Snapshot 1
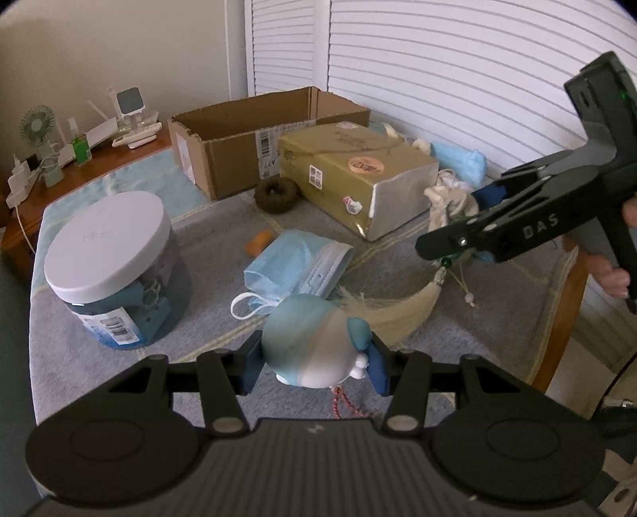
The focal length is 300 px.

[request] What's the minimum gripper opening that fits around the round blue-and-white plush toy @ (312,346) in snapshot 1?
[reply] approximately 4.7 cm
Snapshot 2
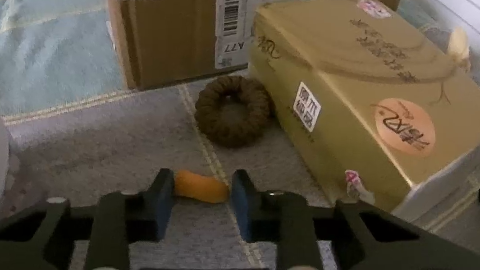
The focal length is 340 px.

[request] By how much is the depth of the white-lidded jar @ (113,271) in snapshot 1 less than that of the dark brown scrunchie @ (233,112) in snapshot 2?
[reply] 6.1 cm
